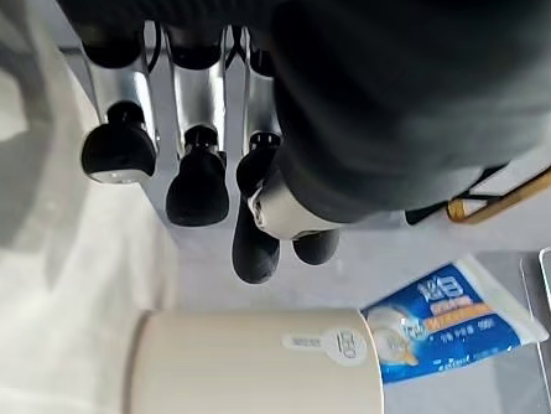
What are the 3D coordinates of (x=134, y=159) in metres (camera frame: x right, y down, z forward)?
(-0.044, -0.015, 0.118)

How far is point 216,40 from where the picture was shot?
127mm

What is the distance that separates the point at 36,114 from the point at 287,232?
7.4 centimetres

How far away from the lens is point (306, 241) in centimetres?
12.0

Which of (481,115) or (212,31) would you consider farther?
(212,31)

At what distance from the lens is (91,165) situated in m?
0.117

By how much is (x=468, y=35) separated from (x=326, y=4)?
0.71 inches

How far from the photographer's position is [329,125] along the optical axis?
0.063 meters

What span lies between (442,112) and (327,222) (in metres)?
0.043

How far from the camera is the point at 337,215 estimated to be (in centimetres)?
8.5

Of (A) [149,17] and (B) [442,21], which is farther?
(A) [149,17]

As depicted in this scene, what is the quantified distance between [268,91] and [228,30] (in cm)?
2.7

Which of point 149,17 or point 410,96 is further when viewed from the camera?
point 149,17

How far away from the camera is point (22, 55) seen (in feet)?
0.311

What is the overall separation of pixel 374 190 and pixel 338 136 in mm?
13

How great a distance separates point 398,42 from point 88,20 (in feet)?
0.213

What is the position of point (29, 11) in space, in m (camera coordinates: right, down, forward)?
(-0.063, -0.050, 0.098)

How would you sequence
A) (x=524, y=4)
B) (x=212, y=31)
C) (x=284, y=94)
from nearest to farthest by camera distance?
1. (x=524, y=4)
2. (x=284, y=94)
3. (x=212, y=31)

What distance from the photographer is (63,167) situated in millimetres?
116

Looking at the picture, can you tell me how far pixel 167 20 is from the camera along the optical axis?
77mm

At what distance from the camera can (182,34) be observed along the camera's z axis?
0.121 meters

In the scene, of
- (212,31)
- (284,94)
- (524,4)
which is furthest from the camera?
(212,31)

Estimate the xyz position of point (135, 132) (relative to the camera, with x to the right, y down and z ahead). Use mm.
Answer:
(-45, -23, 121)
